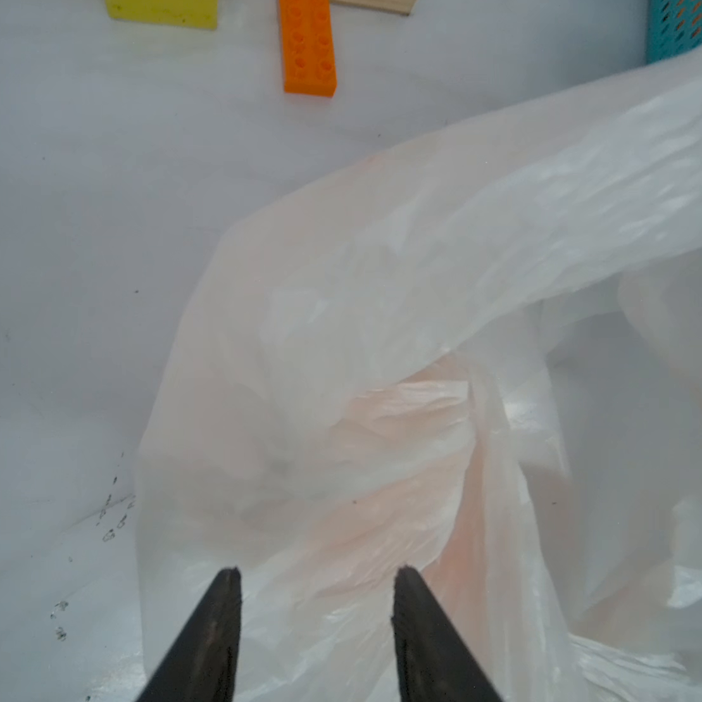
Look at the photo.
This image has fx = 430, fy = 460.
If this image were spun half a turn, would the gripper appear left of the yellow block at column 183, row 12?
yes
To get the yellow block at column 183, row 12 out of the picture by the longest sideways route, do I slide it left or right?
right
